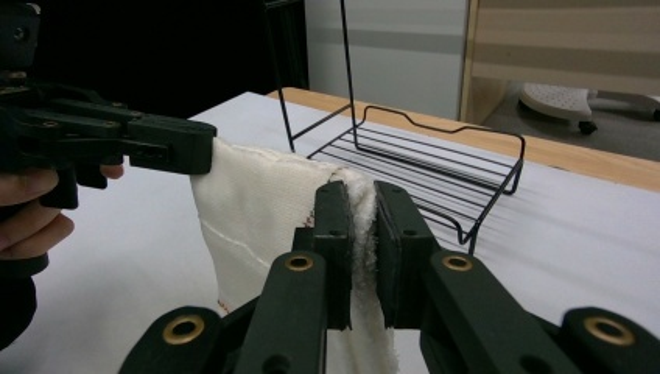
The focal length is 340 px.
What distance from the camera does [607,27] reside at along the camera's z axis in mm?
1048

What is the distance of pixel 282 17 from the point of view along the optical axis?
1.485m

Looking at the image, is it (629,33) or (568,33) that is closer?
(629,33)

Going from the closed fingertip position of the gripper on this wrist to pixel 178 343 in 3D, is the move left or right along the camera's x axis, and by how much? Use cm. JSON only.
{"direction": "left", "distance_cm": 3.2}

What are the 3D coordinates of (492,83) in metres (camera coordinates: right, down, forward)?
(0.796, -0.507, 1.630)

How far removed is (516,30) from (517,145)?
1023 mm

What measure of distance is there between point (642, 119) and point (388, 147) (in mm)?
1734

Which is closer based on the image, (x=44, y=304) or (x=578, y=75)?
(x=44, y=304)

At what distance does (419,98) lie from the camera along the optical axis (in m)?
1.574

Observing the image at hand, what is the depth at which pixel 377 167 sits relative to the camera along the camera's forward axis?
1.349ft

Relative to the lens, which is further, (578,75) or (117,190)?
(578,75)

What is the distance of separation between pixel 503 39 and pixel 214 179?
140.7cm

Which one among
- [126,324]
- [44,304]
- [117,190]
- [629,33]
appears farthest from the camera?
[629,33]

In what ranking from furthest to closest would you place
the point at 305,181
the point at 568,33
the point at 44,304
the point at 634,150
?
the point at 634,150 → the point at 568,33 → the point at 44,304 → the point at 305,181

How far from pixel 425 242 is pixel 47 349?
1.053 ft

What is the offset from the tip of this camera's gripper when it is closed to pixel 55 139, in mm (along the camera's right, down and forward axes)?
(-124, -29, 28)

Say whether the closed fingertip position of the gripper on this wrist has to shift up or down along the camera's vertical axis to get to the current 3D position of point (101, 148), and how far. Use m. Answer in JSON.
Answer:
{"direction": "up", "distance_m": 0.026}

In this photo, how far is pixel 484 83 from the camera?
1.552 metres

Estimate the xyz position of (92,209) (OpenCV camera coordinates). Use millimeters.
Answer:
(-289, 27, 411)

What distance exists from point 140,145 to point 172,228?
22.7 cm

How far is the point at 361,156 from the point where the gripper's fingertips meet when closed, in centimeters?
32.9

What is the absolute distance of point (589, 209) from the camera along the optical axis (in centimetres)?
30.9

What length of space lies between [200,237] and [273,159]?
0.233 m

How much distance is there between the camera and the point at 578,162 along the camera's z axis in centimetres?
39.7

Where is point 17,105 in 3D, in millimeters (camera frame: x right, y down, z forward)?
(-149, -40, 161)

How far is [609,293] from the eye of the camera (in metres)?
0.241

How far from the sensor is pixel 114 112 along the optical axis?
173mm
